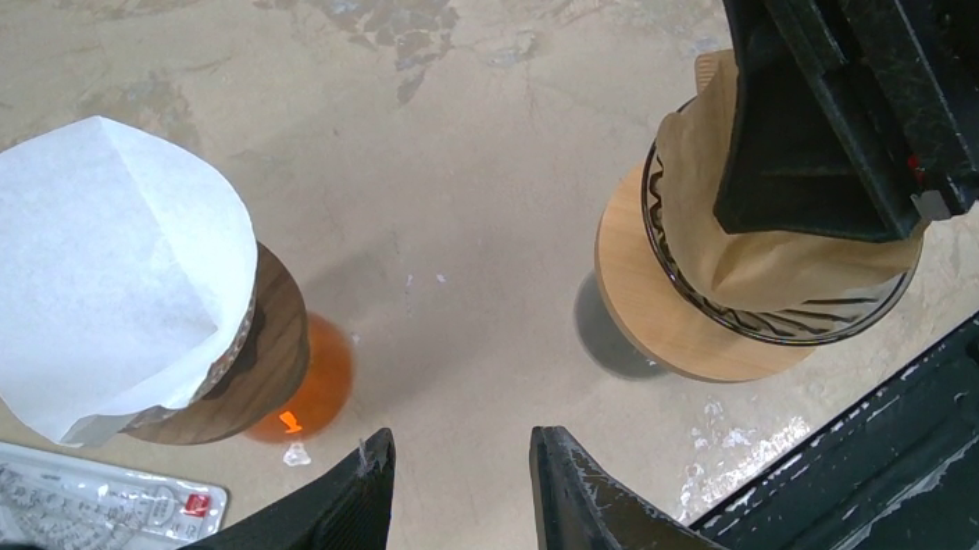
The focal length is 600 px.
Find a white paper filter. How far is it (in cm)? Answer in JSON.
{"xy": [82, 253], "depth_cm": 21.5}
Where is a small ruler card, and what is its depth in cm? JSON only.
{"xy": [110, 514], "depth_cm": 36.9}
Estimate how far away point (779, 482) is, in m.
0.40
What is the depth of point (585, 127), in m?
0.45
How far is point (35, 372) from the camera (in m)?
0.19
